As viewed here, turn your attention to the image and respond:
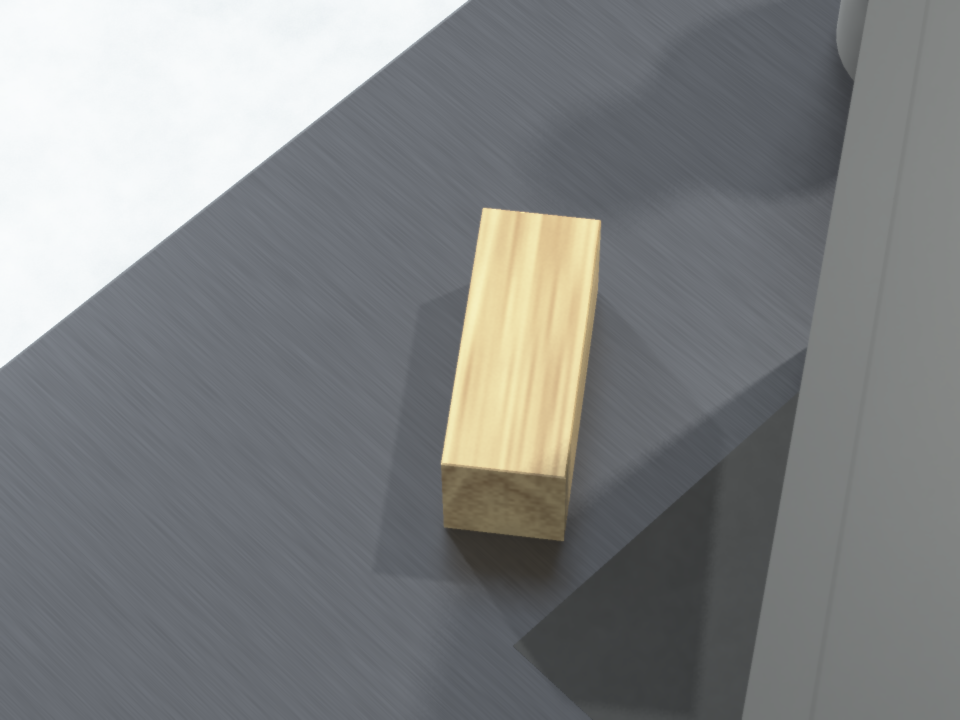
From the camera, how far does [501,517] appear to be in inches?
30.85

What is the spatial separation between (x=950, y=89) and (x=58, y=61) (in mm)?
1124

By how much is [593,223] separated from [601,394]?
0.167 feet

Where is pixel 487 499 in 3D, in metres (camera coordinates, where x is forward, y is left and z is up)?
(0.776, -0.002, -0.038)

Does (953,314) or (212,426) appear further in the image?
(212,426)

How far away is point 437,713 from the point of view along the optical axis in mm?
764

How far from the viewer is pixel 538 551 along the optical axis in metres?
0.789

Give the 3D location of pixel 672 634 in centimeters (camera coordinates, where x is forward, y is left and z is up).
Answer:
(77.5, -5.3, -7.6)

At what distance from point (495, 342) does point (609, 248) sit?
0.246 ft

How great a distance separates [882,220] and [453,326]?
24.7cm

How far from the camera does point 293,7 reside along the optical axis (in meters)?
1.698

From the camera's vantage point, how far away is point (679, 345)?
0.824 metres

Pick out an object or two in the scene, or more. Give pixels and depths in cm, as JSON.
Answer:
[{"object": "block", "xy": [521, 375], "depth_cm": 77.6}]

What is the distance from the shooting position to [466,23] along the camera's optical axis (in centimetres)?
88.7

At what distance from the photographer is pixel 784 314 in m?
0.829

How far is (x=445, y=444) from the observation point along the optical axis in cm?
76.5

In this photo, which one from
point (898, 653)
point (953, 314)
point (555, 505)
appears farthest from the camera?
point (555, 505)
